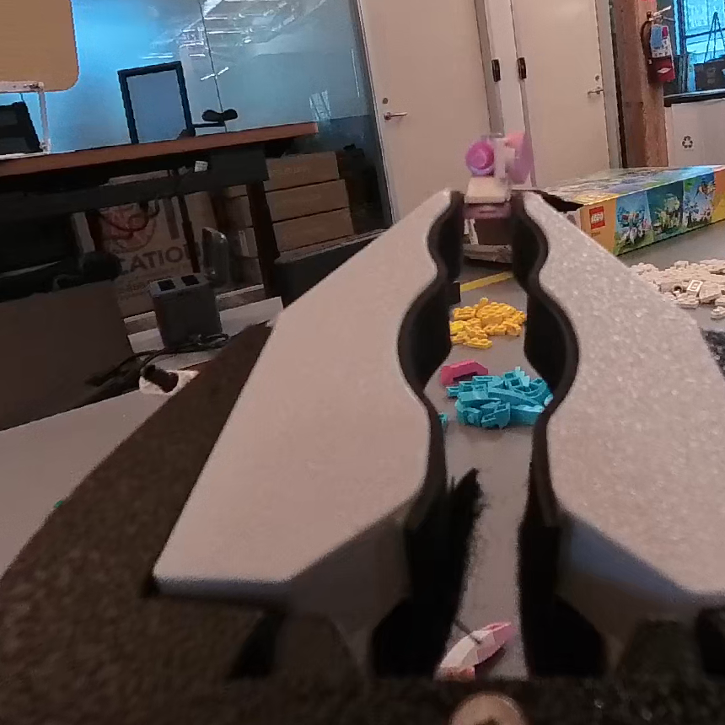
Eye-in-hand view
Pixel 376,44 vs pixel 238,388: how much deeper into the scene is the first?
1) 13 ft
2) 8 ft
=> 1
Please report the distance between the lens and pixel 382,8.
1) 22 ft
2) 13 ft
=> 2
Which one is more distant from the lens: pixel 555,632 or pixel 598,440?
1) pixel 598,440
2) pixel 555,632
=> 2
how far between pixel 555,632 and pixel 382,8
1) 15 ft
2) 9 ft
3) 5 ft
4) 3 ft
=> 1
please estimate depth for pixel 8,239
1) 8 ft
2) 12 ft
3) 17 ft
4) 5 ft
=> 1
